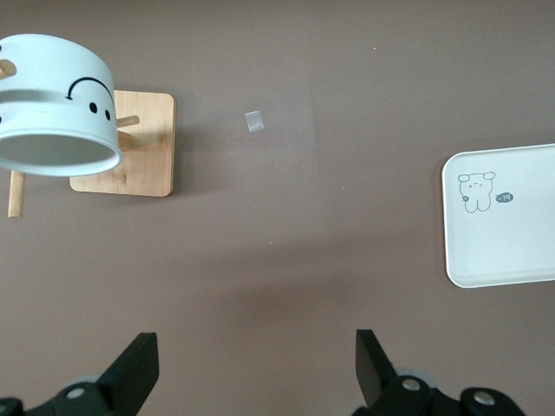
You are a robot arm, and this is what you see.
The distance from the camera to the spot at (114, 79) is 52 cm.
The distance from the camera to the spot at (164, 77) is 52 cm.
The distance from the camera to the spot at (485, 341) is 56 cm.
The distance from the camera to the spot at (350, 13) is 51 cm.
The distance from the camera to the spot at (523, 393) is 57 cm.
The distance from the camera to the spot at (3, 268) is 55 cm.
